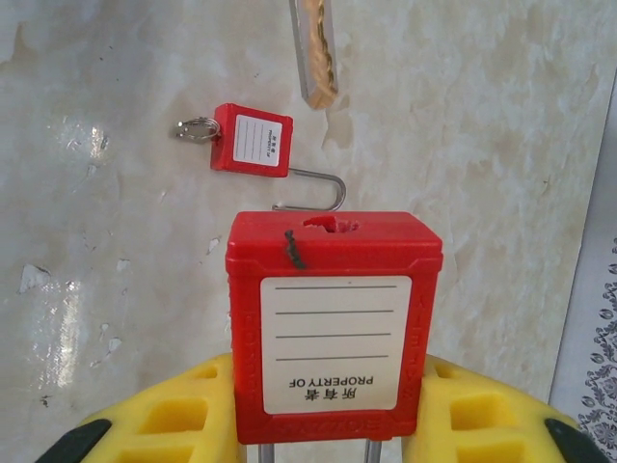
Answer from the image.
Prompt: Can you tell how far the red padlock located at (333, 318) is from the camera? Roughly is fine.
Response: Around 3 in

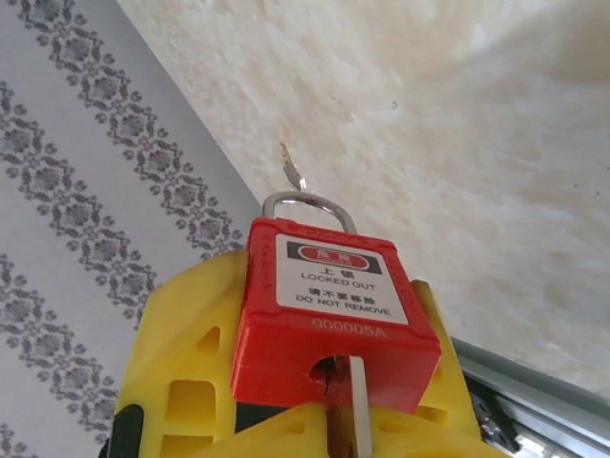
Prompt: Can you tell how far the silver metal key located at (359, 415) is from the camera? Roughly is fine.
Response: Around 3 in

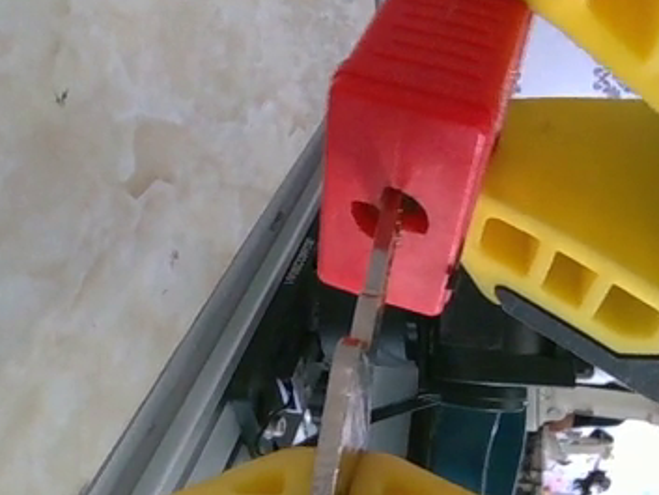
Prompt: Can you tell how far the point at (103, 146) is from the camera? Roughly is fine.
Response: Around 10 in

